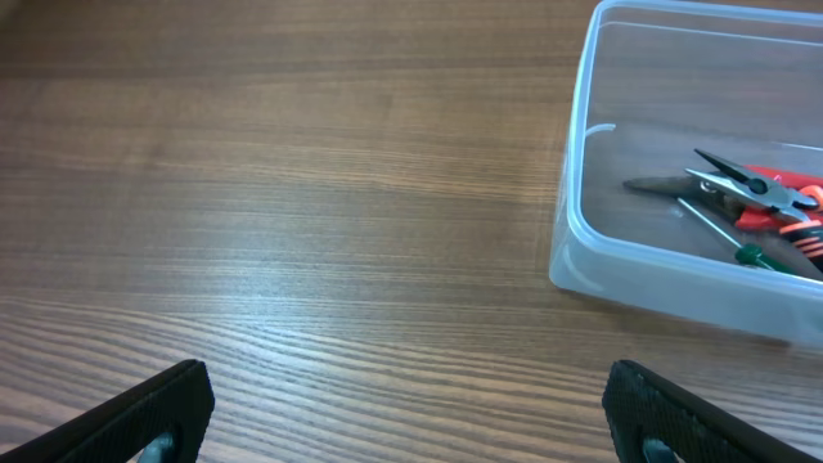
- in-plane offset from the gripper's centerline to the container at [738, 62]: Right: 9.0 inches / up: 2.1 inches
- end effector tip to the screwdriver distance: 11.9 inches
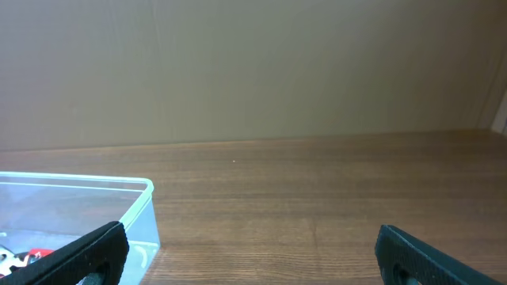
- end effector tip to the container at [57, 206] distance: 15.3 inches
